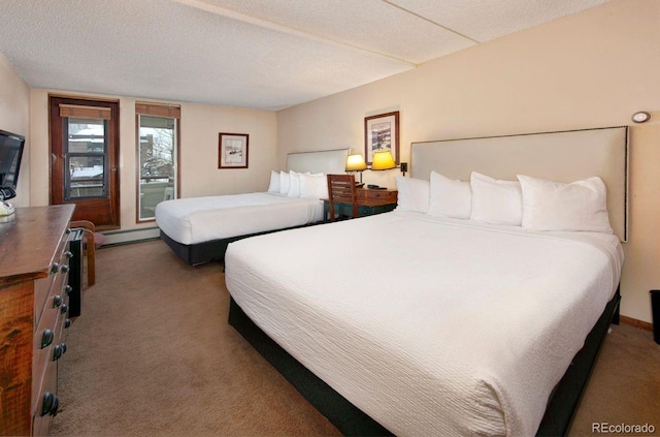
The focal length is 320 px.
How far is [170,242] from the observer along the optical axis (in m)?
4.09

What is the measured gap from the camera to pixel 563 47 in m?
2.71

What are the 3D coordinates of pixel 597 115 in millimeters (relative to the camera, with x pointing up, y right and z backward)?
(837, 2172, -2584)

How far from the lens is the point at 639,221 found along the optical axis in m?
2.45

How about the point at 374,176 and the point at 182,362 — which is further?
the point at 374,176

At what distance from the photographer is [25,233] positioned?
1597 mm

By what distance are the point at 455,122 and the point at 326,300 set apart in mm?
2978

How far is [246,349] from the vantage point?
7.15 ft

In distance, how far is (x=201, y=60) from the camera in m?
3.51

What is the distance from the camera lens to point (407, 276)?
1535 mm

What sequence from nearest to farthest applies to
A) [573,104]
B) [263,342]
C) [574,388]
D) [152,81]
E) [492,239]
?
[574,388] < [263,342] < [492,239] < [573,104] < [152,81]

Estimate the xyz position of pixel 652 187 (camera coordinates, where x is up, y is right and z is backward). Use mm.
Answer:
(231, 2406, -2377)

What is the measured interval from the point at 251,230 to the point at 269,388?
2569mm

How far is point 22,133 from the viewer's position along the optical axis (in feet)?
12.9

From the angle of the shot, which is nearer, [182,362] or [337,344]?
[337,344]

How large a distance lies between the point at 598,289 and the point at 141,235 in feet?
19.7

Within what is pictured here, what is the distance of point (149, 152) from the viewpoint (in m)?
5.51

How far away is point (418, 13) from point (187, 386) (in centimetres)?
313

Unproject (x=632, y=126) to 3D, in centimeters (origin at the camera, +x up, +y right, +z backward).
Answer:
(70, 231, -243)

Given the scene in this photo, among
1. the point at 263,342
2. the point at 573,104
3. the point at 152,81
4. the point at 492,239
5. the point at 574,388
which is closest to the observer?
the point at 574,388

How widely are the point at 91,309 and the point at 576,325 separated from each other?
11.3 ft

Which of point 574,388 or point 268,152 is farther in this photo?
point 268,152

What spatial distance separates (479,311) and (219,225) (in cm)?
327
